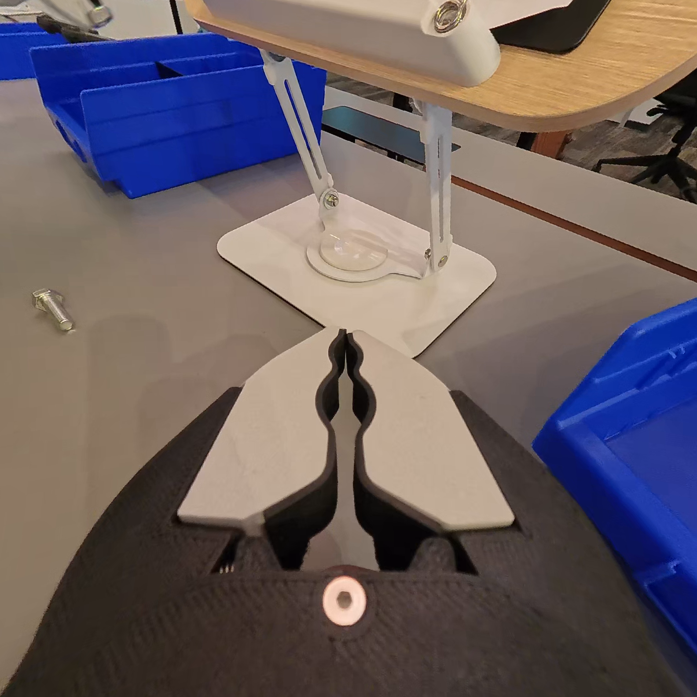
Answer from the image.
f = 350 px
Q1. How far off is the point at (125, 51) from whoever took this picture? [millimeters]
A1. About 462 millimeters.

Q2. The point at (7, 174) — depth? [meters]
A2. The depth is 0.42 meters.

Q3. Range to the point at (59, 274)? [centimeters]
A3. 30 centimeters.

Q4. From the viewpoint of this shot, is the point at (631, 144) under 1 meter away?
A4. No.

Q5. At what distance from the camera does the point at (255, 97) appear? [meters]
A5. Looks like 0.41 meters.

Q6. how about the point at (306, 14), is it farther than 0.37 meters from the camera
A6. No.

